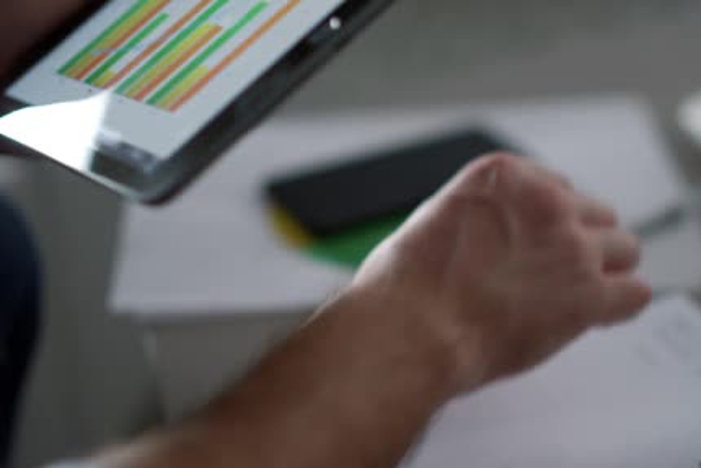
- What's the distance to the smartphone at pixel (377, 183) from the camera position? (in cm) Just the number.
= 85.9
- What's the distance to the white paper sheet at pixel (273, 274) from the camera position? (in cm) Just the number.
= 79.8
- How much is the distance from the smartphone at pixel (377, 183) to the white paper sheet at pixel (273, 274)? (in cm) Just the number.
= 9.5
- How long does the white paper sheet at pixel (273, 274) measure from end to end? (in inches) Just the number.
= 12.5
